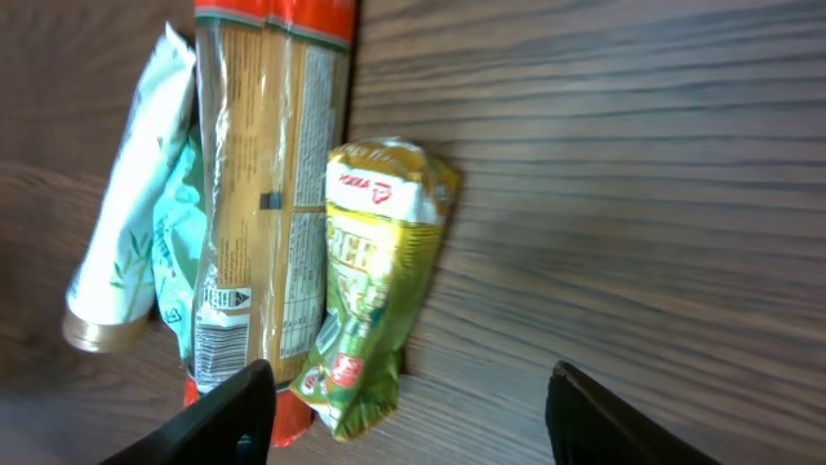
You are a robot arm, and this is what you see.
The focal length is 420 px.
Question: Would the gripper have to move left or right to meet the teal packet located at x=178, y=217? Use a full sentence.
Answer: With respect to the fingers, the teal packet located at x=178, y=217 is located on the left.

